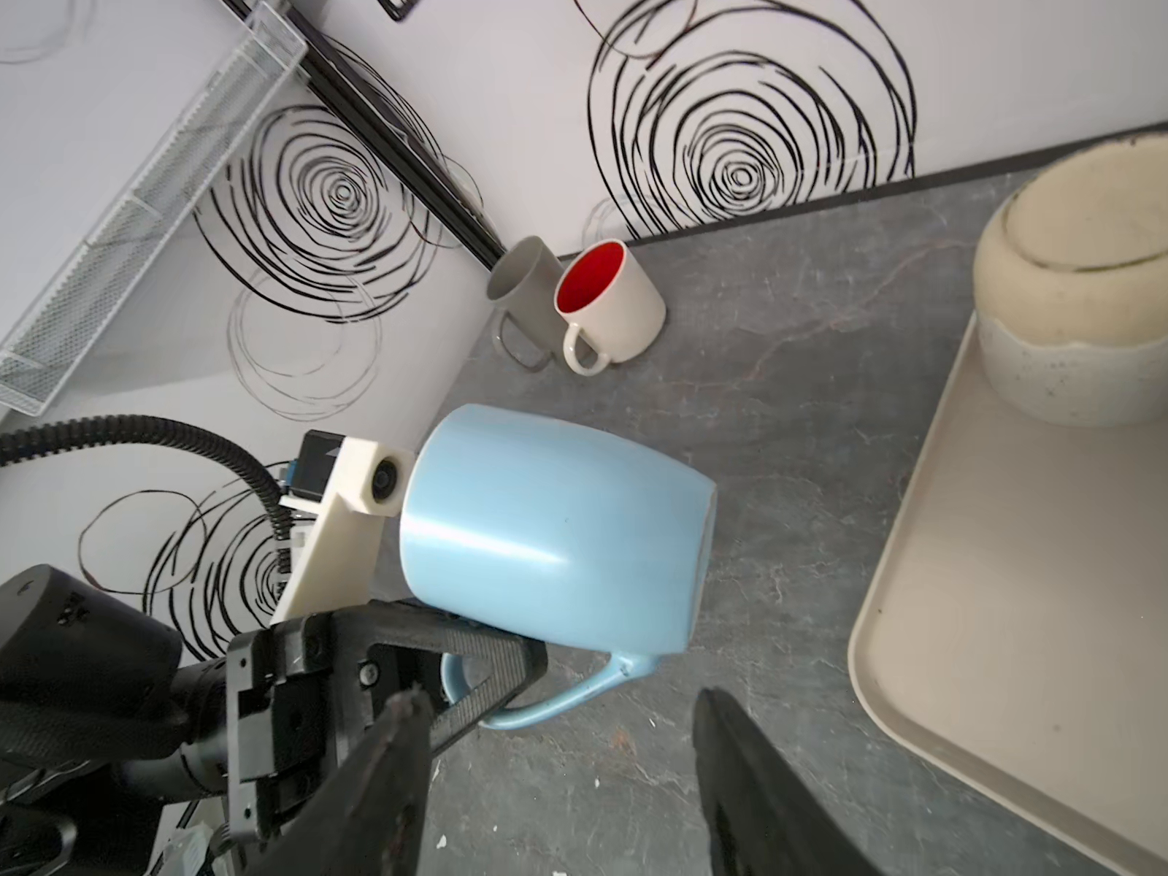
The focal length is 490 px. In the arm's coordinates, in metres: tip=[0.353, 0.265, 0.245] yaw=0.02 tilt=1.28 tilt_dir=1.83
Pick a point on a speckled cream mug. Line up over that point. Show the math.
Speckled cream mug: pixel (1125, 253)
Where the gripper would land: (861, 820)
Gap right in the image ≈ 0.176 m
Gap up in the image ≈ 0.146 m
Image right, in the arm's axes = (cos(yaw), sin(yaw)) = (cos(0.02), sin(0.02)) = (1.000, 0.020)
Image up, in the arm's axes = (-sin(yaw), cos(yaw)) = (-0.020, 1.000)
Move = gap right · image right + gap up · image up = 0.176 · (1.000, 0.020) + 0.146 · (-0.020, 1.000) = (0.173, 0.150) m
Goal = tip + move = (0.353, 0.265) + (0.173, 0.150) = (0.526, 0.415) m
Length of the move = √(0.173² + 0.150²) = 0.229 m
Lined up already (within 0.02 m)? 0.229 ≥ 0.02, so no
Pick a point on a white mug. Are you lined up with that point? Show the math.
White mug: pixel (609, 302)
Where the gripper would land: (861, 820)
Gap right in the image ≈ -0.057 m
Gap up in the image ≈ 0.352 m
Image right, in the arm's axes = (cos(yaw), sin(yaw)) = (cos(0.02), sin(0.02)) = (1.000, 0.020)
Image up, in the arm's axes = (-sin(yaw), cos(yaw)) = (-0.020, 1.000)
Move = gap right · image right + gap up · image up = -0.057 · (1.000, 0.020) + 0.352 · (-0.020, 1.000) = (-0.064, 0.351) m
Goal = tip + move = (0.353, 0.265) + (-0.064, 0.351) = (0.289, 0.616) m
Length of the move = √((-0.064)² + 0.351²) = 0.357 m
Lined up (within 0.02 m)? 0.357 ≥ 0.02, so no
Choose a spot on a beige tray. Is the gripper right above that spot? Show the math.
Beige tray: pixel (1066, 636)
Where the gripper would land: (861, 820)
Gap right in the image ≈ 0.107 m
Gap up in the image ≈ 0.054 m
Image right, in the arm's axes = (cos(yaw), sin(yaw)) = (cos(0.02), sin(0.02)) = (1.000, 0.020)
Image up, in the arm's axes = (-sin(yaw), cos(yaw)) = (-0.020, 1.000)
Move = gap right · image right + gap up · image up = 0.107 · (1.000, 0.020) + 0.054 · (-0.020, 1.000) = (0.106, 0.056) m
Goal = tip + move = (0.353, 0.265) + (0.106, 0.056) = (0.459, 0.321) m
Length of the move = √(0.106² + 0.056²) = 0.120 m
Lined up (within 0.02 m)? 0.120 ≥ 0.02, so no
